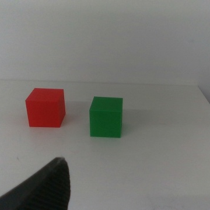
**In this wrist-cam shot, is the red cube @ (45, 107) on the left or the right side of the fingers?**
Hmm, left.

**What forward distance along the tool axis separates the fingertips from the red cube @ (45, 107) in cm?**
31.0 centimeters or so.

